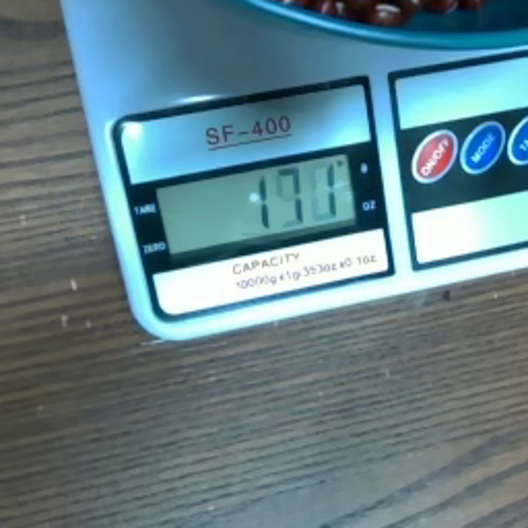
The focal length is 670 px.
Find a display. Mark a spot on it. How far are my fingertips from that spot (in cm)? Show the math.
Where the fingertips would meet: pixel (313, 505), depth ≈ 9.5 cm
Display: pixel (281, 201), depth ≈ 18.4 cm
Forward = object depth - fingertip depth = 18.4 - 9.5 = 8.9 cm
Right of the fingertips ≈ -1.0 cm
Down from the fingertips ≈ -5.2 cm
Distance = √(forward² + right² + down²) = √(8.9² + (-1.0)² + (-5.2)²) = 10.4 cm
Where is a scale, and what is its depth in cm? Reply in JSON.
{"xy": [341, 172], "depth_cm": 18.5}
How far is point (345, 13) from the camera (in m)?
0.137
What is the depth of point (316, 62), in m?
0.177
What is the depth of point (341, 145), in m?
0.183
